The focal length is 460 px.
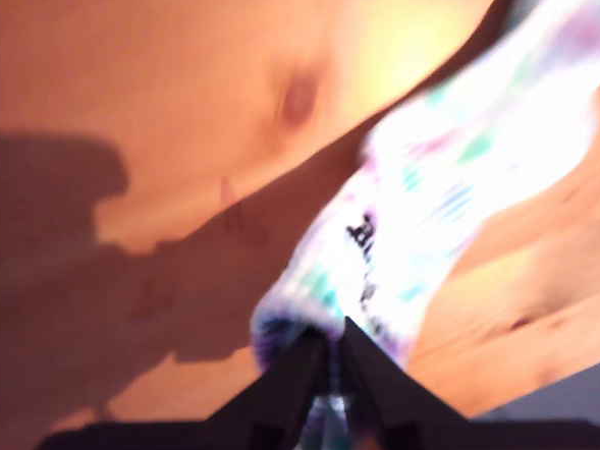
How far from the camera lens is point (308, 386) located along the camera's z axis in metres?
0.092

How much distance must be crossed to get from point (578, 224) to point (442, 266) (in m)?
0.079

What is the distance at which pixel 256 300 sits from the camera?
0.806ft

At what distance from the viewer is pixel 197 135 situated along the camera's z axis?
8.88 inches

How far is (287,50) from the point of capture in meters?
0.218

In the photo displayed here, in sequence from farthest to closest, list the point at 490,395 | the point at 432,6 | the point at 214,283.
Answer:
the point at 490,395 → the point at 214,283 → the point at 432,6

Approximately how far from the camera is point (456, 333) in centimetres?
25.7

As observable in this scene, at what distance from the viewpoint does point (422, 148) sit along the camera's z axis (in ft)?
0.723

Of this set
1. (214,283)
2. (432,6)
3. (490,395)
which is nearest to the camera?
(432,6)

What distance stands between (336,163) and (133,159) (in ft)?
0.321

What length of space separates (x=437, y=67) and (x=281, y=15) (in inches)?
3.07

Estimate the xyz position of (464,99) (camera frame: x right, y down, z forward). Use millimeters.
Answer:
(77, -59, 215)

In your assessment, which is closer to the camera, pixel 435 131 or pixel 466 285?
pixel 435 131

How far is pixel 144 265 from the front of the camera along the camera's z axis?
0.239 meters

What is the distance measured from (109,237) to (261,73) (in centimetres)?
11.0

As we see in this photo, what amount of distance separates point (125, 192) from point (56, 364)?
101 millimetres

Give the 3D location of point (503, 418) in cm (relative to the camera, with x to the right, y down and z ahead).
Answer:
(12.3, 11.7, 27.2)

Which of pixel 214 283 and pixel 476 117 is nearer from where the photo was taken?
pixel 476 117

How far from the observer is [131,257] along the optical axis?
0.237 metres

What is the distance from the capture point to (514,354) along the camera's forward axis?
0.858 ft

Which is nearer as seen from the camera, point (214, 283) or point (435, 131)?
point (435, 131)

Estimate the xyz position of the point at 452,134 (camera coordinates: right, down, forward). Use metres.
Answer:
(0.073, -0.043, 0.219)

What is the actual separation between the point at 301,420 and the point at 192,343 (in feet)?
0.577
